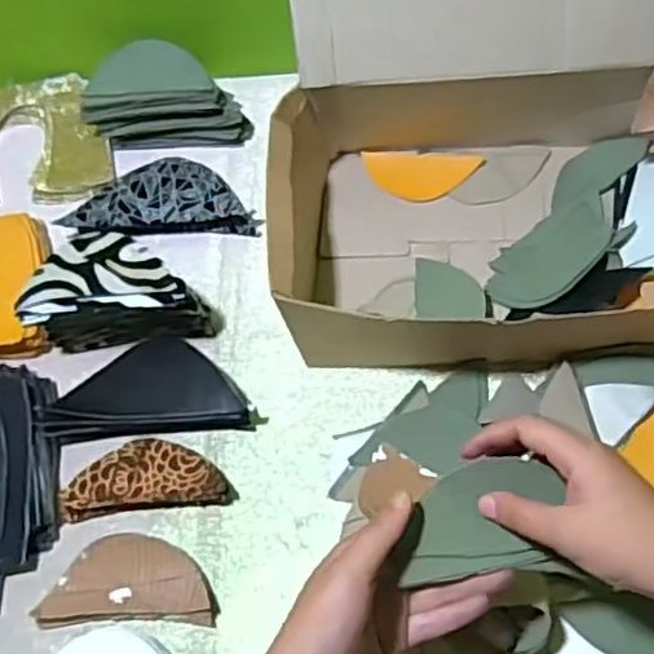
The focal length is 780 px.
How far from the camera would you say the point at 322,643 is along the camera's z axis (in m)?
0.364

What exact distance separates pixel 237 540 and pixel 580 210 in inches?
14.55

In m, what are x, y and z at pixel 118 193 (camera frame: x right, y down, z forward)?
(-0.171, -0.113, 0.686)

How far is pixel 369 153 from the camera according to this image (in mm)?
674

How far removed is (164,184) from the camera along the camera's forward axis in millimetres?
681

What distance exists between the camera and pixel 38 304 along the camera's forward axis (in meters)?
0.585

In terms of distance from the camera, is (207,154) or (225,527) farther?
(207,154)

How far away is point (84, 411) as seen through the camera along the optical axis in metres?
0.602

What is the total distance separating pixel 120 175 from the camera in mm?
721

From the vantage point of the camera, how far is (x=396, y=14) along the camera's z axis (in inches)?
22.44

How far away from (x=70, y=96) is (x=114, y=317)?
25.0 centimetres

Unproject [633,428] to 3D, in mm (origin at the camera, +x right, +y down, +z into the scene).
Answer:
(218, 72, 526)

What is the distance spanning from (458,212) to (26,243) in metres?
0.355

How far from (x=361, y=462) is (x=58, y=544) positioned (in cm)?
22.5

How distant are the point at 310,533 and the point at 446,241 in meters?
0.253

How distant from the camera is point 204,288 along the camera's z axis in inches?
25.66

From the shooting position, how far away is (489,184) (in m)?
0.645

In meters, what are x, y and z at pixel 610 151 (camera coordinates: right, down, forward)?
(0.241, -0.148, 0.630)

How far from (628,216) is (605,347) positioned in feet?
0.420
